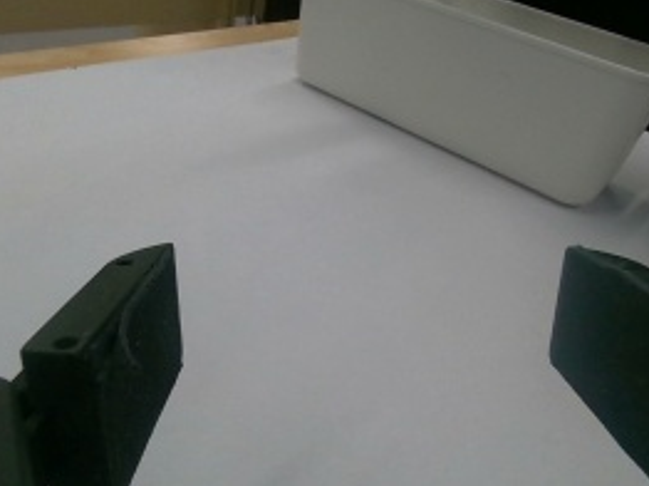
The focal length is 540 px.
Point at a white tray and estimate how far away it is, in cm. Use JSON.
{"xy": [533, 92], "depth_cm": 34.1}
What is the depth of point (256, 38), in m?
0.583
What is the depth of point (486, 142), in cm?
37.6
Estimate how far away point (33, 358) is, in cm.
6.5
